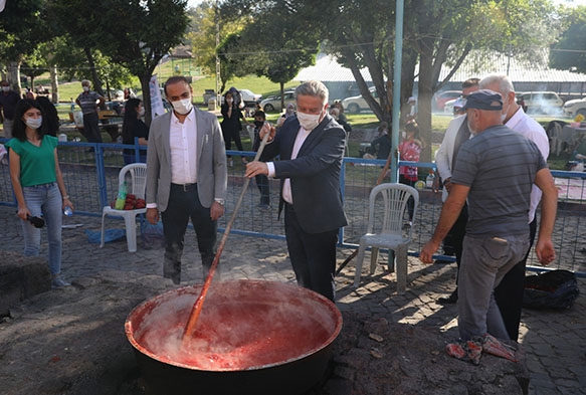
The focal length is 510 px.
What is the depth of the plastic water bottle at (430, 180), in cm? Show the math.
Edge pixels: (431, 169), (428, 188)
True span ≈ 35.6 cm
Apparent span = √((431 − 428)² + (188 − 169)²) = 19 px
Depth = focal length × true span ÷ apparent span = 510 × 35.6 ÷ 19 = 955.6 cm
